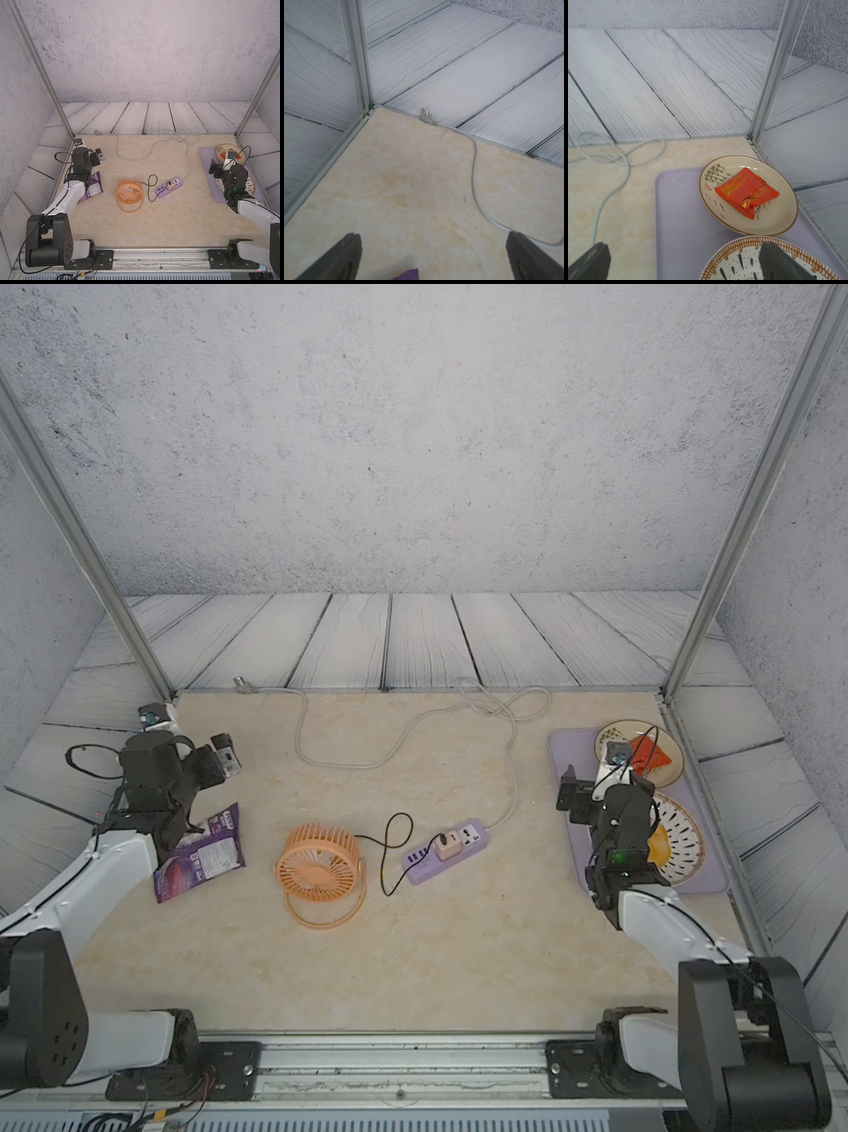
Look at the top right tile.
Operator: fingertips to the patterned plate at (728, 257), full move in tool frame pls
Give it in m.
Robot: 0.057 meters to the right, 0.128 meters down, 0.069 meters forward
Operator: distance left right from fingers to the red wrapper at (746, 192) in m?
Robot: 0.113 meters to the right
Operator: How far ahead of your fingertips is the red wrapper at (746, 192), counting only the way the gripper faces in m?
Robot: about 0.170 meters
